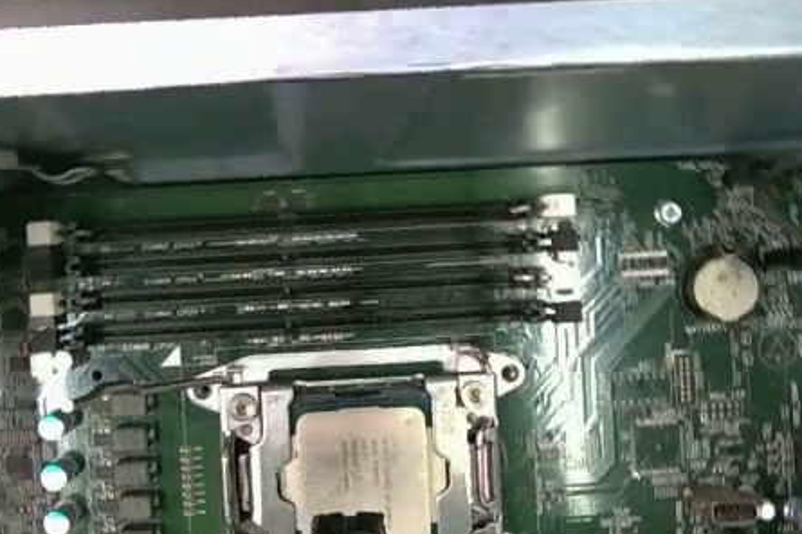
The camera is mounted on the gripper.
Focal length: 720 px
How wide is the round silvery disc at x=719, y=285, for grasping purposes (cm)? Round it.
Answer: 2 centimeters.
